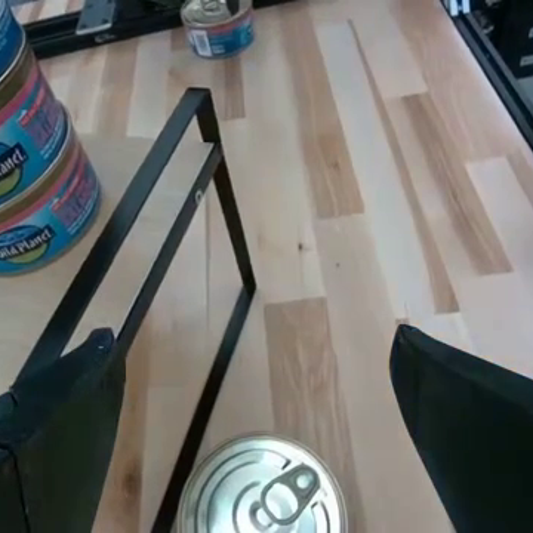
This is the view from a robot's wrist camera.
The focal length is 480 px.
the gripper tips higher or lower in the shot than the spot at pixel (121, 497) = higher
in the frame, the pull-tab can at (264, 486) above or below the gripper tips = below
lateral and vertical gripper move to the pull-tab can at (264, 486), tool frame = 1.6 cm to the right, 13.8 cm down
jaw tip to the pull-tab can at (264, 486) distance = 17.2 cm
